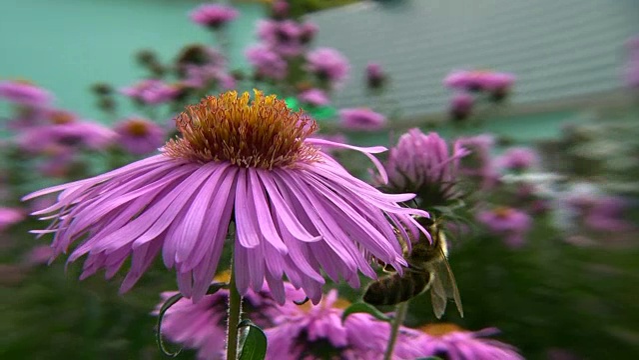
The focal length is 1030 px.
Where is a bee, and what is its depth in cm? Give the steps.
Location: (419, 274)
Edge pixels: (370, 304), (447, 251)
Apparent span = √((447 - 370)² + (304 - 251)²) = 93 px
Actual span ≈ 1.1 cm
Distance = focal length · actual span / apparent span = 1030 · 1.1 / 93 = 12.2 cm
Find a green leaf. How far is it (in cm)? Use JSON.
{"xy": [159, 328], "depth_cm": 9.6}
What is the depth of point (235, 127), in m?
0.114
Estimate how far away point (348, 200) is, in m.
0.106
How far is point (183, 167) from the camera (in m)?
0.109
